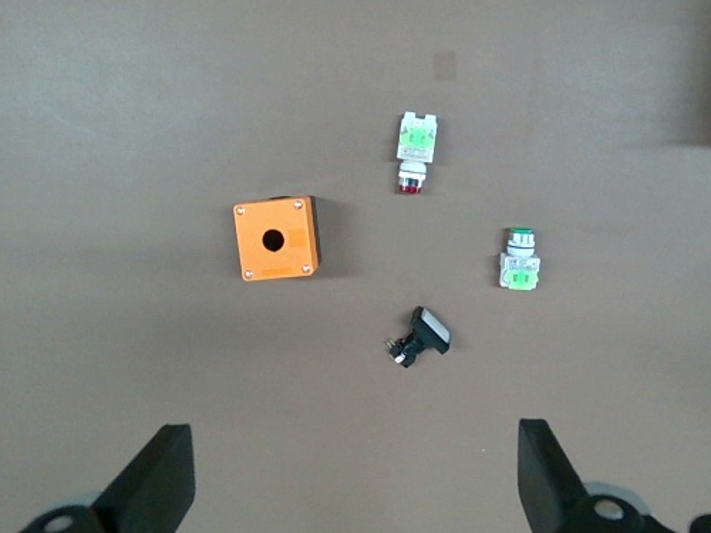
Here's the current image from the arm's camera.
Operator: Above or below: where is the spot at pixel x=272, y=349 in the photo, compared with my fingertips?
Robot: above
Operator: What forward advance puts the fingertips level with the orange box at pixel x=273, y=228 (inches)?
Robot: 14.9
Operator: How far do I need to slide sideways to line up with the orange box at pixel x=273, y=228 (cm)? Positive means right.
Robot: -10.8
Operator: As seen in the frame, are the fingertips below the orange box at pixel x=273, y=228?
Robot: yes
